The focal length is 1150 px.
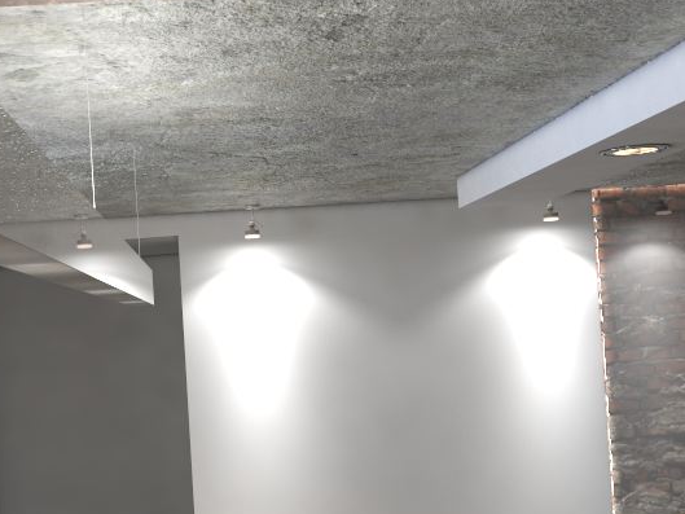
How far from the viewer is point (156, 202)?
5.37 meters

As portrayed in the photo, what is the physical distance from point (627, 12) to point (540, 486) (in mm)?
3983

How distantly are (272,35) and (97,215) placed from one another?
2.57 ft

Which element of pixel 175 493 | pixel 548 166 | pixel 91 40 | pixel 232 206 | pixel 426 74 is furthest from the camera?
pixel 175 493

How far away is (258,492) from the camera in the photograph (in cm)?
589

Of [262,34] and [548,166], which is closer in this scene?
[262,34]

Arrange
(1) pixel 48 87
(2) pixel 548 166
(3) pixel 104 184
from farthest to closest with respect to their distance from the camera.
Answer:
(3) pixel 104 184, (2) pixel 548 166, (1) pixel 48 87

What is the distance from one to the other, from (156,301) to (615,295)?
9.42ft

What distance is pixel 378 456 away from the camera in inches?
235

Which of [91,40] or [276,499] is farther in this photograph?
[276,499]

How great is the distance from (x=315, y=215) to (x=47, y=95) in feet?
10.6

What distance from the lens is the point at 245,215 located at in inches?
235

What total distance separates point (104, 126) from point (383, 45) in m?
1.06

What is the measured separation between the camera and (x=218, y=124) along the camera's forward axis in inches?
136

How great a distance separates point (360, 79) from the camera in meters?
2.96

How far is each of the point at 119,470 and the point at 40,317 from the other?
3.59ft

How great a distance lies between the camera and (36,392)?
711 cm

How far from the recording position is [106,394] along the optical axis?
7.16 meters

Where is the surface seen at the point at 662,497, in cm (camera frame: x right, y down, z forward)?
(147, 112, 544)

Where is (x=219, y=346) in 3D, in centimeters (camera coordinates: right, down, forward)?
(-64, 46, 591)

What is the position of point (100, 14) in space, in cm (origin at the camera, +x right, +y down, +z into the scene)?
(-46, -46, 217)

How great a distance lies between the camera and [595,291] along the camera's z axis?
616cm

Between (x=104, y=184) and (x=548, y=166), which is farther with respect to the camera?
(x=104, y=184)
